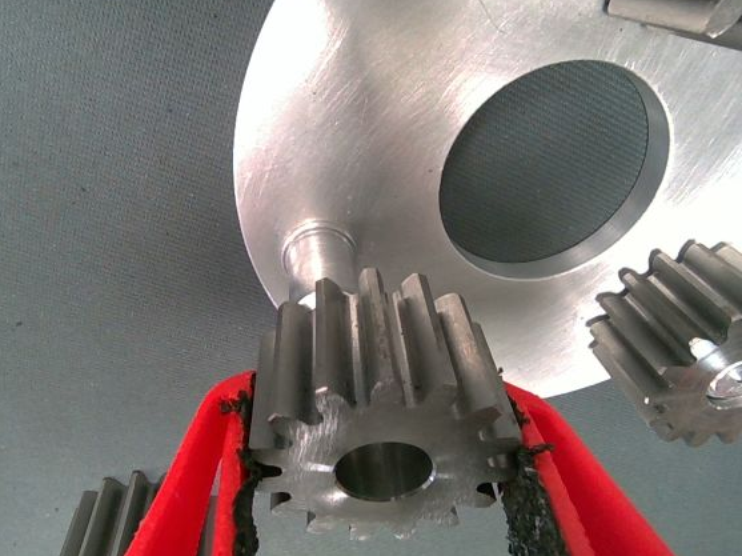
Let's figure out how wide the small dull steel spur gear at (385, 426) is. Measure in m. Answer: 0.038
